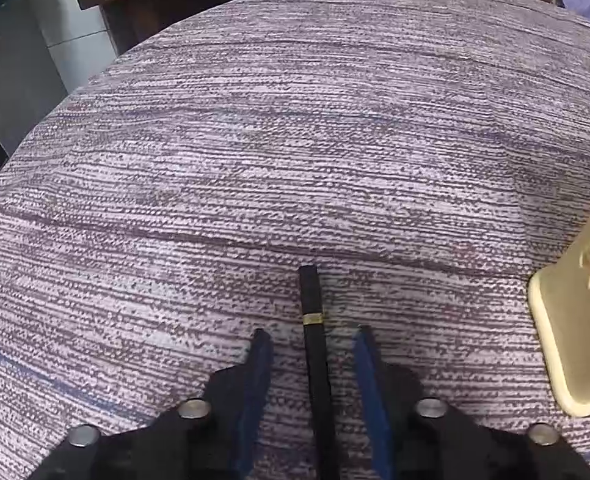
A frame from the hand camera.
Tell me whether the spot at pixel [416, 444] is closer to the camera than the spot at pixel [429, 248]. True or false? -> true
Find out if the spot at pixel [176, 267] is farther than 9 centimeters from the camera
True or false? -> true
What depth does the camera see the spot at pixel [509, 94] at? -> 20.0 centimeters
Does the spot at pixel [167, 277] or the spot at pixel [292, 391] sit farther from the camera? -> the spot at pixel [167, 277]
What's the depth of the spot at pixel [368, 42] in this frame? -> 23.6 centimeters
